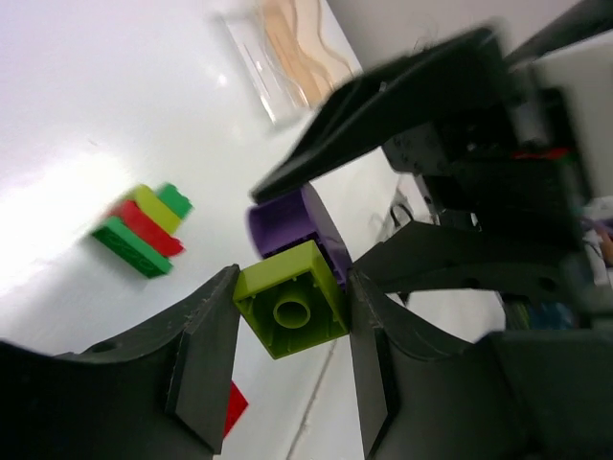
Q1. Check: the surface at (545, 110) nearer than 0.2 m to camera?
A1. Yes

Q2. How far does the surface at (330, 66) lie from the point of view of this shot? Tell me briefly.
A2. Around 0.664 m.

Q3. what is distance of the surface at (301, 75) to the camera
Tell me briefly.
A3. Approximately 0.586 m.

